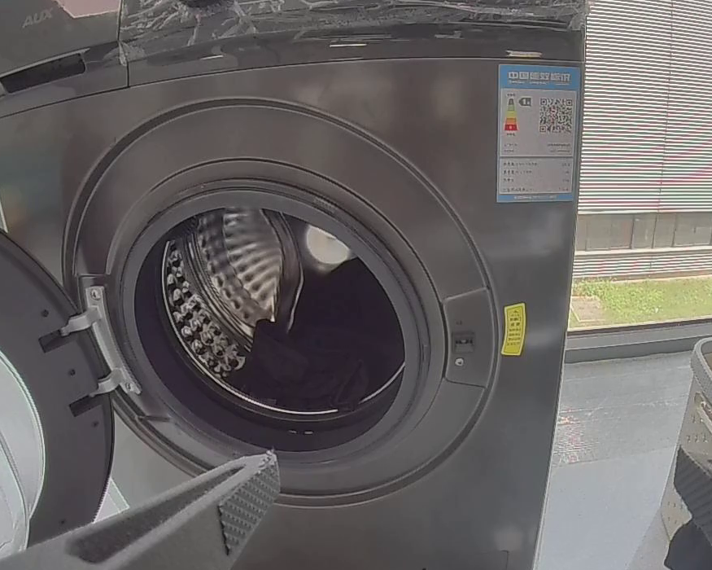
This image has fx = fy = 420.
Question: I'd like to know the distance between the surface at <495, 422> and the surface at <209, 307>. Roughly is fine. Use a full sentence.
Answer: The estimated distance from the surface at <209, 307> to the surface at <495, 422> is 0.39 m.

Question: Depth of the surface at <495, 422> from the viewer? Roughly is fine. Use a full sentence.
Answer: From the lens, the surface at <495, 422> is about 0.42 m away.

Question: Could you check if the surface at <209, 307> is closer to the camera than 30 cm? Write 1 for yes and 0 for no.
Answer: 0

